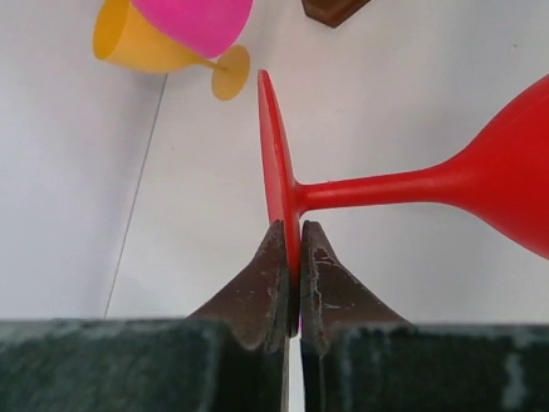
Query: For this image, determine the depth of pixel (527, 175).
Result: roughly 12.5 cm
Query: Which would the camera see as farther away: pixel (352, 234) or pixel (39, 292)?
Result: pixel (39, 292)
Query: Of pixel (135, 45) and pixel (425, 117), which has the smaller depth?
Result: pixel (425, 117)
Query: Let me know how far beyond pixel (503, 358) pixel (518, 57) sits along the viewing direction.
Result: roughly 32.7 cm
